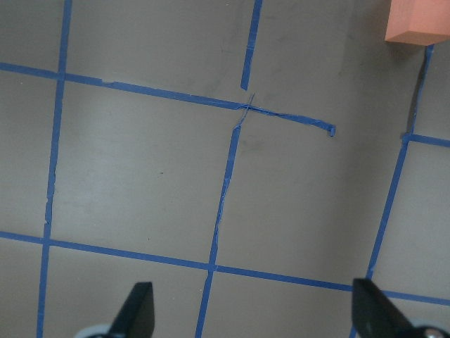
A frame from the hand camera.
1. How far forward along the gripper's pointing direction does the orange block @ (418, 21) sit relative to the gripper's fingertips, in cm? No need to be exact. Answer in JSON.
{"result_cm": 24}
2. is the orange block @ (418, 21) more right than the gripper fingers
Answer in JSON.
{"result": true}
